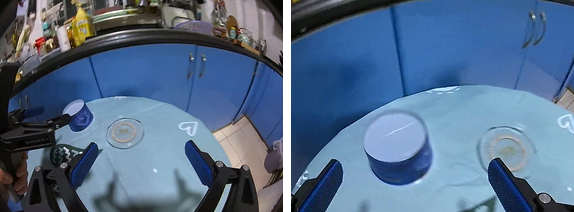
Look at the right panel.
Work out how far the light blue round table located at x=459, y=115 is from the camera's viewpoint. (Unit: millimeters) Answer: 259mm
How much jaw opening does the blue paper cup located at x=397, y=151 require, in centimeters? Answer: 6.3cm
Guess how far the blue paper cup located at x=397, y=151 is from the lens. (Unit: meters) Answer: 0.168m
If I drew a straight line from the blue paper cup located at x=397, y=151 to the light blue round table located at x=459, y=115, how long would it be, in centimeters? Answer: 12.7cm
